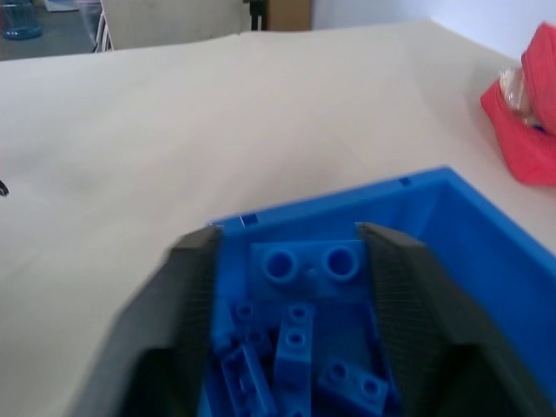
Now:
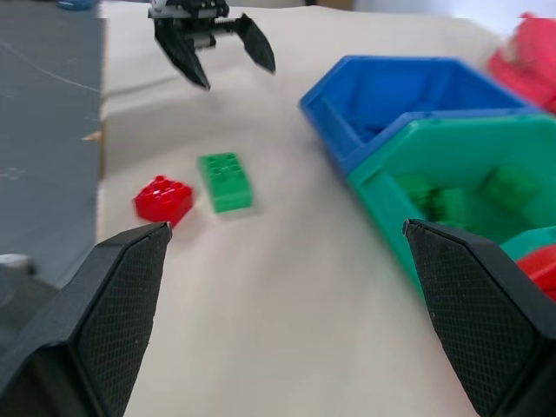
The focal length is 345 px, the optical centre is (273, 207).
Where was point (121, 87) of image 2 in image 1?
out of view
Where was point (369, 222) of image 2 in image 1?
out of view
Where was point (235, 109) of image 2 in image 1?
[72, 298]
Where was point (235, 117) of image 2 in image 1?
[65, 322]
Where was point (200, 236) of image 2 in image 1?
out of view
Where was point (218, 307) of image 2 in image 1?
out of view
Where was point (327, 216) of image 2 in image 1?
out of view
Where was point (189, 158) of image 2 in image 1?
out of view
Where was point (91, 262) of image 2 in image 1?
on the gripper
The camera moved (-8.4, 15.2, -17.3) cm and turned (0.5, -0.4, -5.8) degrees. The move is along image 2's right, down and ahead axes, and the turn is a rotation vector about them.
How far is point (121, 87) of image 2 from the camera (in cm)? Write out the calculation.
Match in image 1: out of view, so can't triangulate
Depth by eye ≈ 39.1 cm
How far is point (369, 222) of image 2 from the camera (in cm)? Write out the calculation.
Match in image 1: out of view, so can't triangulate
Depth by eye ≈ 26.9 cm
